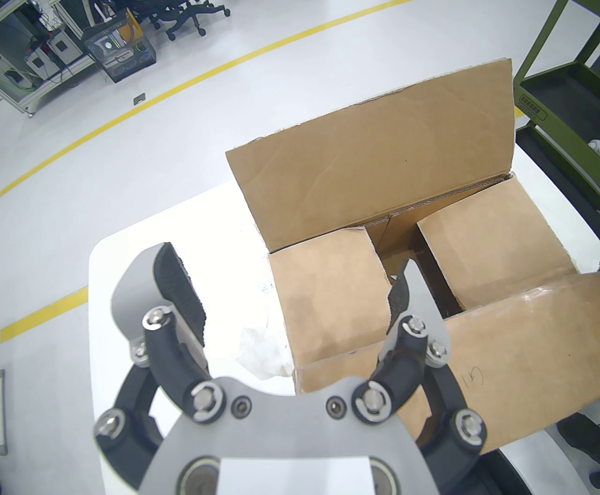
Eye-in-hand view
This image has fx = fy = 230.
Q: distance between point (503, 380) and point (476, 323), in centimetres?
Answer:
5.1 cm
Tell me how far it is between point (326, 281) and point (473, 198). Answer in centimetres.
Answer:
That's roughly 20.8 cm.
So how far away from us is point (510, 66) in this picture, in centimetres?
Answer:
Roughly 20.3 cm.
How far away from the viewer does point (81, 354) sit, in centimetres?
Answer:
Approximately 111.9 cm.
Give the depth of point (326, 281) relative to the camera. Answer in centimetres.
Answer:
I'd estimate 24.9 cm.
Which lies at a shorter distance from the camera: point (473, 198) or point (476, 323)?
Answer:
Point (476, 323) is in front.
